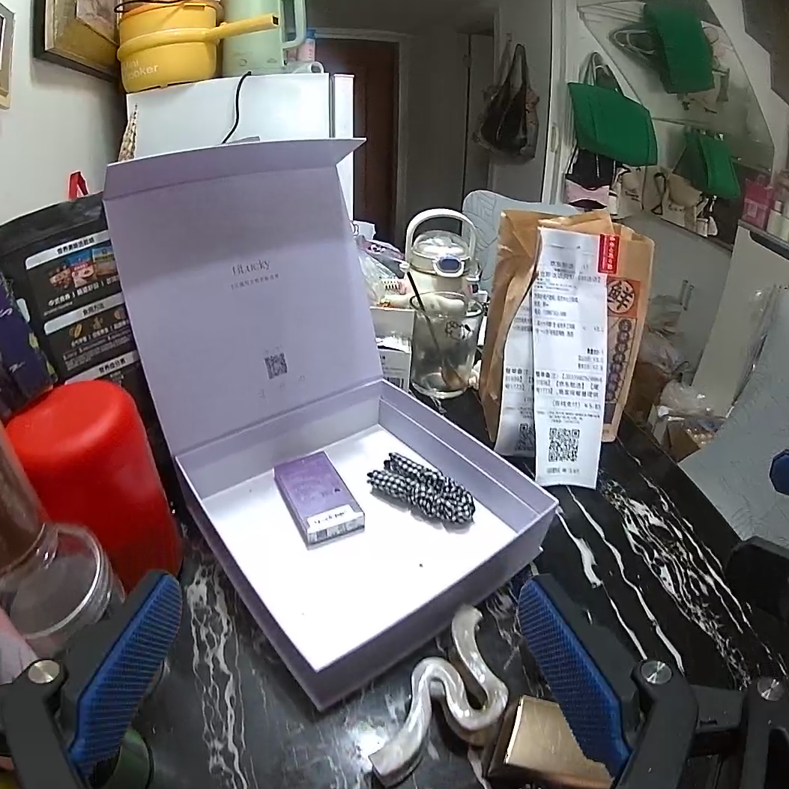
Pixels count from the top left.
### After a left-right mirror of this image, would the red canister sit in the left or right half?
right

### Is the strip of image to the left of the red canister narrower than the strip to its right?
yes

